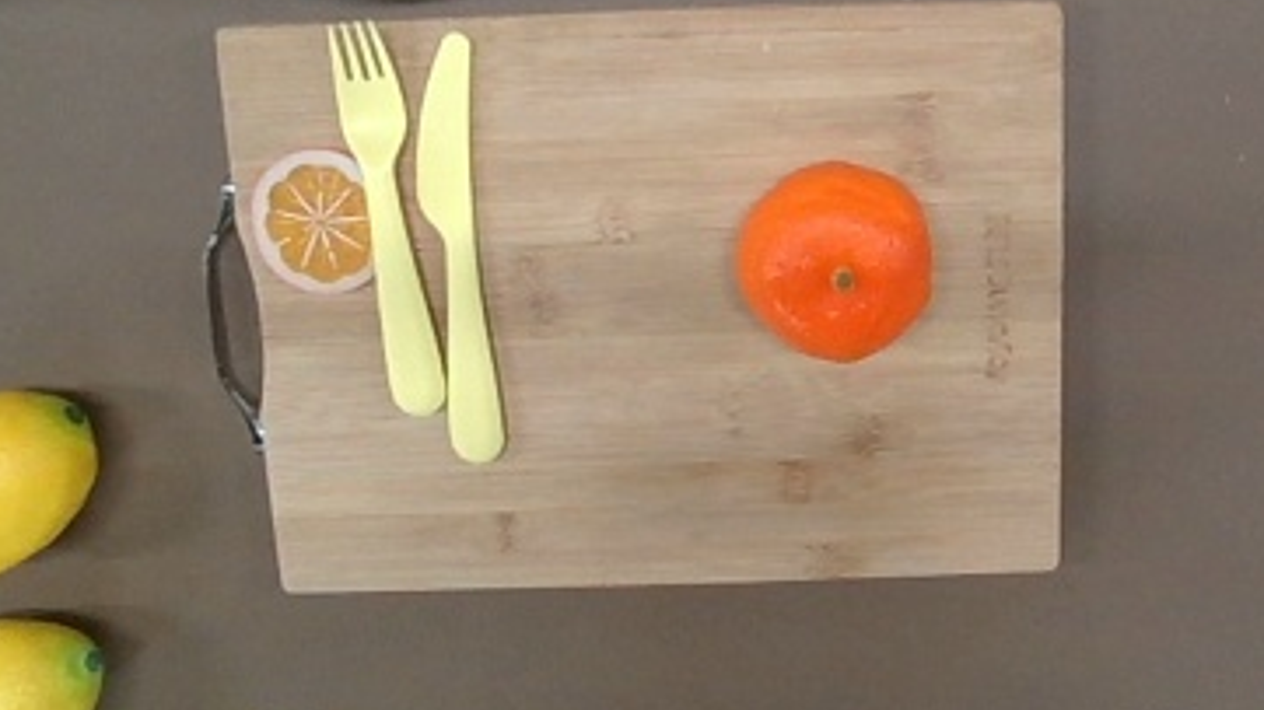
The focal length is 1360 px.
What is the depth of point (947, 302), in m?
0.548
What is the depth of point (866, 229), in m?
0.486
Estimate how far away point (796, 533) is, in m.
0.569
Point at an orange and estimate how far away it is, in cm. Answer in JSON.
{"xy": [838, 264], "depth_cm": 48.7}
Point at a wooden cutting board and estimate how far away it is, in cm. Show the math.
Location: (628, 470)
Endpoints: (262, 310), (1063, 286)
Size in the image = sqrt((1063 - 262)^2 + (310 - 286)^2) = 801 px
True size: about 32.4 cm
Distance from the camera = focal length * true size / size in the image = 1360 * 32.4 / 801 = 55.0 cm
